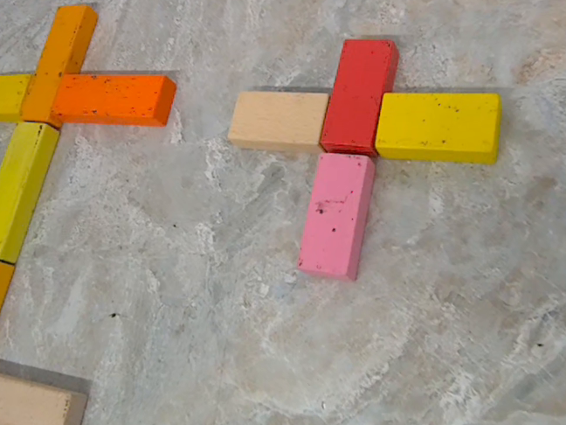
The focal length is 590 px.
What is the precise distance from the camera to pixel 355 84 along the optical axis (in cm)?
32.3

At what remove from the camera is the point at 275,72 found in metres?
0.367

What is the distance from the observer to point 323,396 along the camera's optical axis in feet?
0.964

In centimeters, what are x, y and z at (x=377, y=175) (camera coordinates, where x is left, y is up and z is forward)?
(-5.2, 1.9, 31.7)

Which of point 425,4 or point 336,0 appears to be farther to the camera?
point 336,0

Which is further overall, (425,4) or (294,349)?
(425,4)

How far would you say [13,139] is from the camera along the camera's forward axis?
1.392ft

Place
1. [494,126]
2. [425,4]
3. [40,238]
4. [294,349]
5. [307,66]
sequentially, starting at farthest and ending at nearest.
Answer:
[40,238] > [307,66] > [425,4] > [294,349] > [494,126]

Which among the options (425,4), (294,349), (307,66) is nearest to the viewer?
(294,349)

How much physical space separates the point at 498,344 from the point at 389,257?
0.066 meters

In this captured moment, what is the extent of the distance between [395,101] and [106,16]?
249 mm

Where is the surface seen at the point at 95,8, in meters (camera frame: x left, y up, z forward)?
(0.140, 0.145, 0.455)

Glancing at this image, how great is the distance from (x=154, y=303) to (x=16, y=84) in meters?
0.200

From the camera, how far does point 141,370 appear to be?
0.343 meters

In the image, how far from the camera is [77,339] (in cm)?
36.8

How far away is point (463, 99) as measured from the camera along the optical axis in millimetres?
293

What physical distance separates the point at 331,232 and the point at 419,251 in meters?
0.046

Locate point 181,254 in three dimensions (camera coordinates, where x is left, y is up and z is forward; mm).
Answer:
(59, -22, 355)

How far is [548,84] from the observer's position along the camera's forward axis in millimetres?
292

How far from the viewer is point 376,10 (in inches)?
13.74

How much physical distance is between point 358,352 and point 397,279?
0.129 feet

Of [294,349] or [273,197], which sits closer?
[294,349]

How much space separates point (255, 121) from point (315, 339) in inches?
4.81
